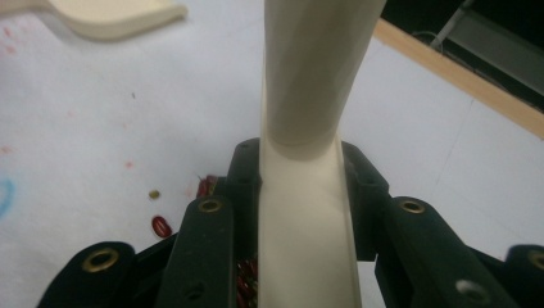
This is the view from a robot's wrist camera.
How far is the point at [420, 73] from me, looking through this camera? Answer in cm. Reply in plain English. That's 32.1 cm.
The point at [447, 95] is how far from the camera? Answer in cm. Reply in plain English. Its depth is about 30.7 cm.
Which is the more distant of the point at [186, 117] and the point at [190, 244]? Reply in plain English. It would be the point at [186, 117].
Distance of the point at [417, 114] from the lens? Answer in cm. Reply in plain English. Roughly 27.8 cm.
